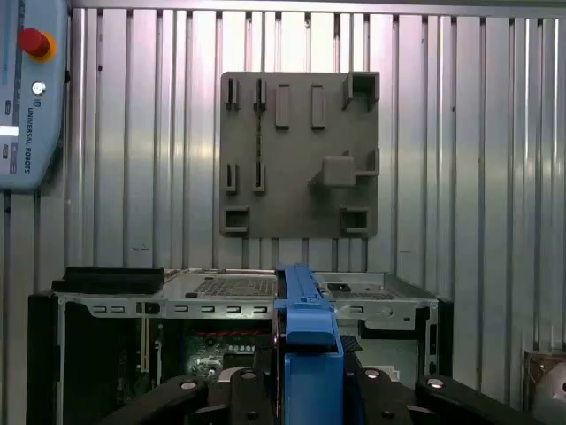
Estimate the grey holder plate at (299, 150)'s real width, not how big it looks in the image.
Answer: 203 millimeters
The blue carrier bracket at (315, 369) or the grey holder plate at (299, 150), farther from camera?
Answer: the grey holder plate
